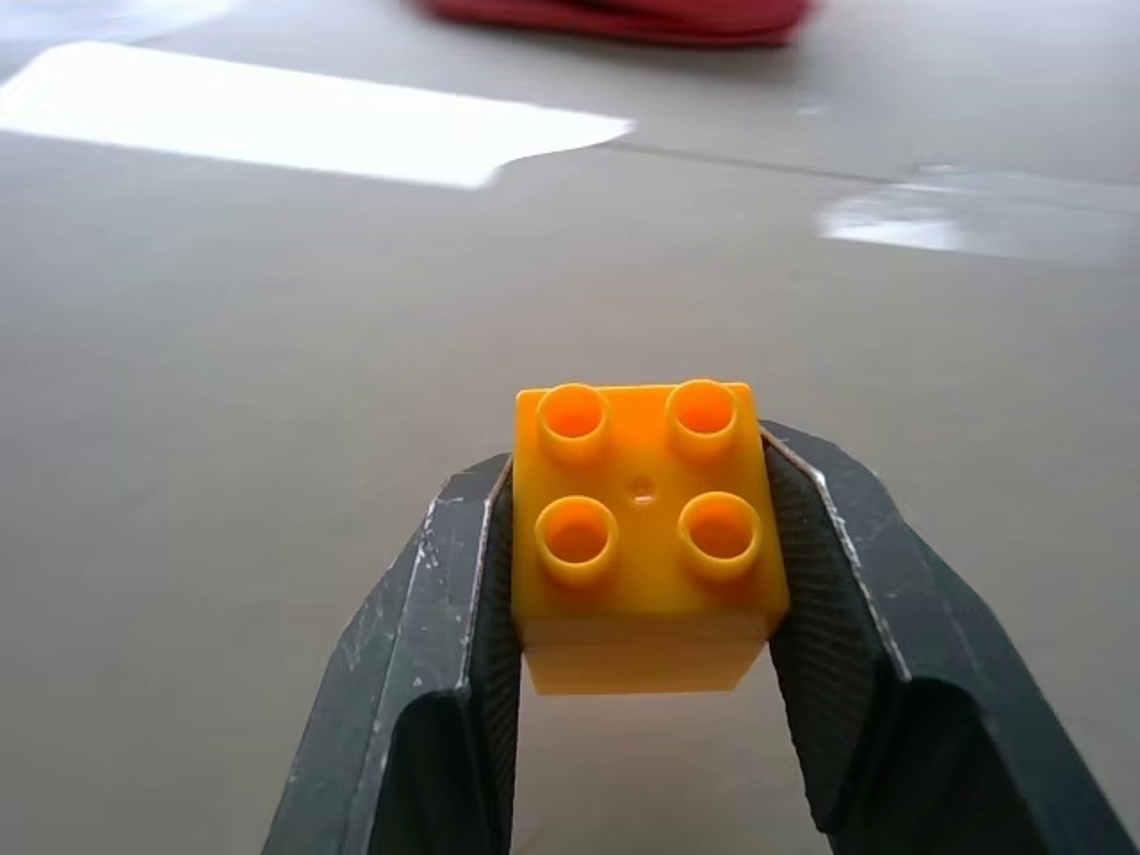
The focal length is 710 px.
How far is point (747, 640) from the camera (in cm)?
8.4
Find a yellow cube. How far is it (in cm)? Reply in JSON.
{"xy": [651, 537], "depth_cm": 8.2}
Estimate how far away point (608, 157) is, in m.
0.25
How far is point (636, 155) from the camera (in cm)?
25.5
